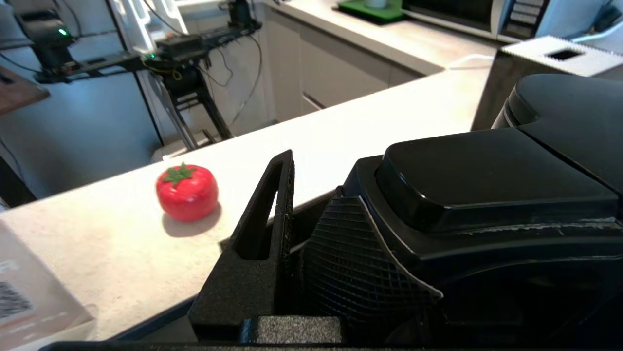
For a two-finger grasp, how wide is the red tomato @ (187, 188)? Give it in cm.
7.2 cm
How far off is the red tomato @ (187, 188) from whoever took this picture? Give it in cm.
40.0 cm
